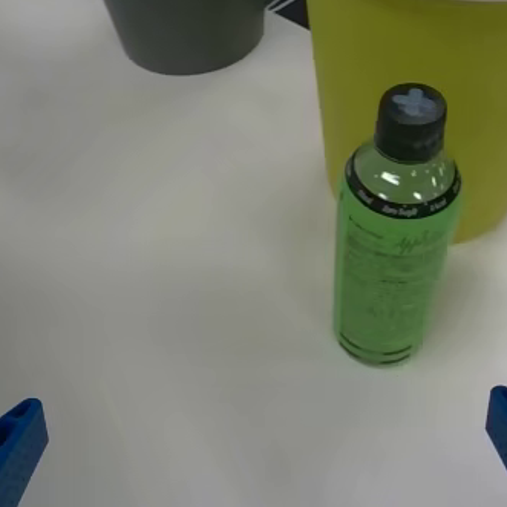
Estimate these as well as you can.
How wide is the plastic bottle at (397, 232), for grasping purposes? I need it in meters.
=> 0.058 meters
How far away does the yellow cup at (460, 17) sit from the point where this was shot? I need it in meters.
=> 0.285 meters
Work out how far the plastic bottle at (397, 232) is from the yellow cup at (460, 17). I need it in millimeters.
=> 106 millimeters
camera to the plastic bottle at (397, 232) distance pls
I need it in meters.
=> 0.288 meters
